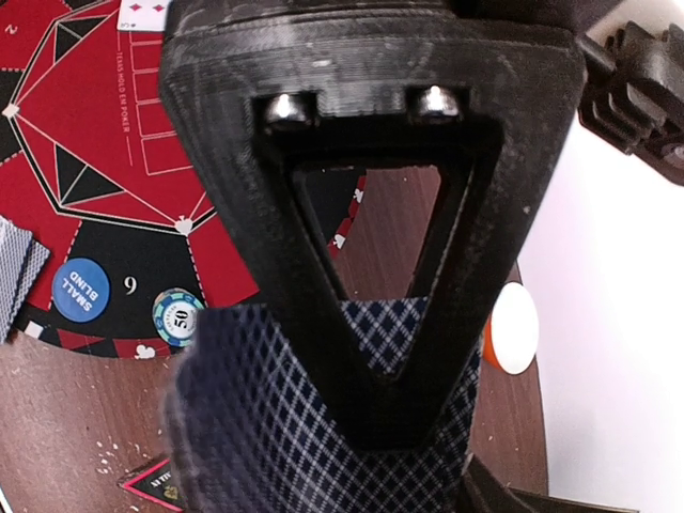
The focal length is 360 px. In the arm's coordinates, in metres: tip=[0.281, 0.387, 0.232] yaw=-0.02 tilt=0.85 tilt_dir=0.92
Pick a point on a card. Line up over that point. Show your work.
Card: pixel (139, 15)
Spot straight below the gripper: (203, 378)
Error right in the picture ≈ -0.117 m
Error up in the picture ≈ 0.343 m
Picture right, in the arm's axes = (cos(yaw), sin(yaw)) = (cos(-0.02), sin(-0.02)) = (1.000, -0.020)
Picture up, in the arm's axes = (-sin(yaw), cos(yaw)) = (0.020, 1.000)
Move = error right · picture right + error up · picture up = -0.117 · (1.000, -0.020) + 0.343 · (0.020, 1.000) = (-0.110, 0.345) m
Target = tip + move = (0.281, 0.387) + (-0.110, 0.345) = (0.171, 0.732) m
Length of the move = √((-0.110)² + 0.345²) = 0.362 m
Lined up before moving (within 0.02 m)? 0.362 ≥ 0.02, so no
